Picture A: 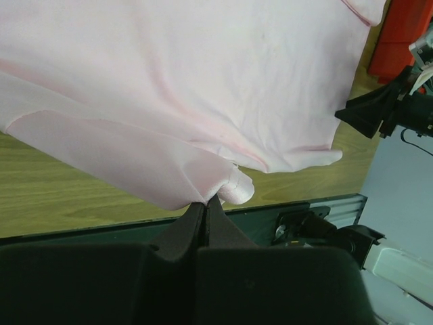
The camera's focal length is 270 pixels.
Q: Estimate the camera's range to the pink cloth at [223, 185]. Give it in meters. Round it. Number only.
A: 0.15
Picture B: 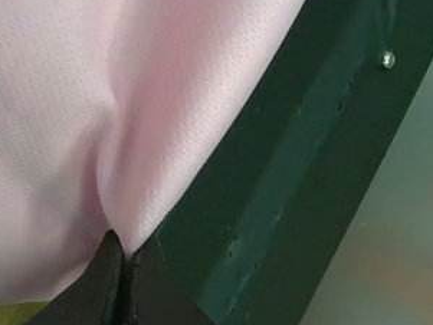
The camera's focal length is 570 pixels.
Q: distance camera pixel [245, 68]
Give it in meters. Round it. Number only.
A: 0.13
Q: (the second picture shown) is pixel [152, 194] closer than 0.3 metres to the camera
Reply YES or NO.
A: YES.
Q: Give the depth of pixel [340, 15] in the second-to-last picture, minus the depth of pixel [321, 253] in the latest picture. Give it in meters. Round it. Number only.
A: 0.12
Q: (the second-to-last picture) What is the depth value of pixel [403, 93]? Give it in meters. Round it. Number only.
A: 0.40
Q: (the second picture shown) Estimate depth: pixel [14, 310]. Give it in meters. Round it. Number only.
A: 0.16
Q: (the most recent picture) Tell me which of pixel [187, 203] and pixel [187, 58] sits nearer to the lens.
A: pixel [187, 58]
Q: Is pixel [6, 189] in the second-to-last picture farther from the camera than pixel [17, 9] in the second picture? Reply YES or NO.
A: YES.
